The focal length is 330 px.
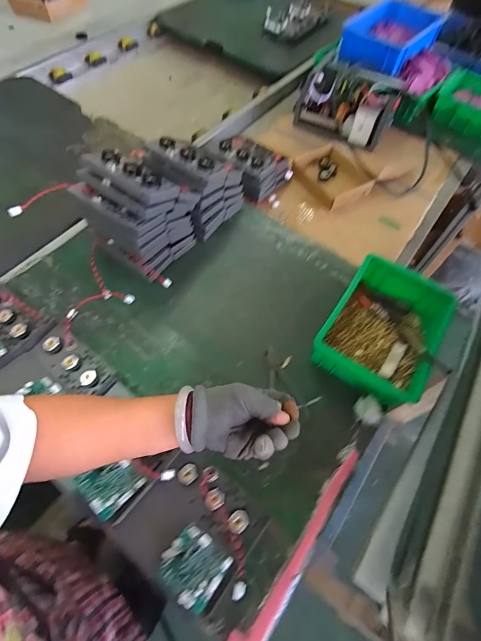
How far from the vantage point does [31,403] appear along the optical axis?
0.33m

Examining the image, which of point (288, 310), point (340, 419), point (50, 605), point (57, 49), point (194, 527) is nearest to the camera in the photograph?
point (50, 605)

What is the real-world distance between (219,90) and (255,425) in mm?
1261

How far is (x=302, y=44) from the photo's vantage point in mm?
1181

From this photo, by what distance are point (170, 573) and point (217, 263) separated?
0.51 m

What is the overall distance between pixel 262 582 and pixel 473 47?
154.0 cm

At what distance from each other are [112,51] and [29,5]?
1.184 feet

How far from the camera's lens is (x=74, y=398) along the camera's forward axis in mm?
349

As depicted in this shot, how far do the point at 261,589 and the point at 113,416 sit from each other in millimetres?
310

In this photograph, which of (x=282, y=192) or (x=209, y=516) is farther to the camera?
(x=282, y=192)

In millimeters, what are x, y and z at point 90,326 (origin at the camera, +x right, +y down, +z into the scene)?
(-275, 10, 611)

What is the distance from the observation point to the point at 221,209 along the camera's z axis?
0.71 metres

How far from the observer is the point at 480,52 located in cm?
104.2

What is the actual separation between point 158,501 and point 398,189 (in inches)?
35.54

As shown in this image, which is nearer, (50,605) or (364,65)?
(50,605)

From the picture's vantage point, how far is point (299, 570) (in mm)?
443

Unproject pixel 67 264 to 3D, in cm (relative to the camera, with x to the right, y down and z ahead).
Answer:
(-34.2, -11.0, 66.1)

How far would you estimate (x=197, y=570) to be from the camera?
413 mm

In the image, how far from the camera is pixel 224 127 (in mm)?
934

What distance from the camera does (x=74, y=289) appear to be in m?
0.64

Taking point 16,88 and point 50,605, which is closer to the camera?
point 50,605

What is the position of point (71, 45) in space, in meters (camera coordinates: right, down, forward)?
(-0.550, -0.897, 1.092)

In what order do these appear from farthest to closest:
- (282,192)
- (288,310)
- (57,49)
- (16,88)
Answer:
(57,49) → (16,88) → (282,192) → (288,310)
